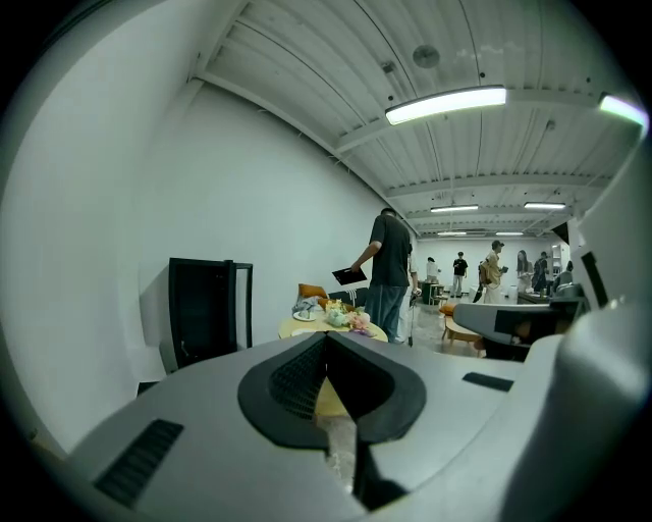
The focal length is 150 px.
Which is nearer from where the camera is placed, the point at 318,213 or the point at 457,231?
the point at 318,213

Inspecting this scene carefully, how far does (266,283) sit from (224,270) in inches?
23.85

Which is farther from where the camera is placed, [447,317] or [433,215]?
[433,215]

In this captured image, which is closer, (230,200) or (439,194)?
(230,200)

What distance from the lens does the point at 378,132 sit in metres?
1.473

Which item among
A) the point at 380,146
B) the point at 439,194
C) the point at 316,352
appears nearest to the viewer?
the point at 316,352

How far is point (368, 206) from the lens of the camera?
300.4 centimetres

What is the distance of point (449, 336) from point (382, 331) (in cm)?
121.6

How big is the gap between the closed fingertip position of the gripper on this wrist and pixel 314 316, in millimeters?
930

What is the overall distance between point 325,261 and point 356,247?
0.823 metres

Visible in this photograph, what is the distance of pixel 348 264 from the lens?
98.71 inches

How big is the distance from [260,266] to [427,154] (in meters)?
2.864

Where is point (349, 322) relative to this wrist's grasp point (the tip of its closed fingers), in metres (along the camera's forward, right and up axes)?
(0.737, 0.141, -0.322)

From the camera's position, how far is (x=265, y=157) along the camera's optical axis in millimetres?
1377

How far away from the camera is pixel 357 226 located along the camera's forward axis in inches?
105.55

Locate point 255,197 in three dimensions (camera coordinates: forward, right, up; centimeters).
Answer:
(134.1, -65.4, 57.7)

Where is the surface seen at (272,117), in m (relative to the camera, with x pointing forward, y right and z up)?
(1.367, -0.595, 1.622)

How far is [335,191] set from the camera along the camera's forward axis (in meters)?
2.222

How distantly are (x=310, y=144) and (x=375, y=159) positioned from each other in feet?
3.782

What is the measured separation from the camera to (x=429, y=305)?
3606 millimetres

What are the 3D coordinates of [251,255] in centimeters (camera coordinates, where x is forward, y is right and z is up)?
(133.9, -67.0, 2.3)

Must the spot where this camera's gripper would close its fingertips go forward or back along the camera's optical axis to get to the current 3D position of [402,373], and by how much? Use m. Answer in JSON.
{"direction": "back", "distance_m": 0.059}

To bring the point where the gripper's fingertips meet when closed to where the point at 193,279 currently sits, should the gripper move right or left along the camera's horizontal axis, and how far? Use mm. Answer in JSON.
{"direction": "left", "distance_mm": 839}

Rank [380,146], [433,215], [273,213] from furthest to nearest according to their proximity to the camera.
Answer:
[433,215] → [380,146] → [273,213]

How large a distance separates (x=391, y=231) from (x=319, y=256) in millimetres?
998

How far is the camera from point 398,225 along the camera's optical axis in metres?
1.310

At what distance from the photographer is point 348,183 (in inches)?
97.82
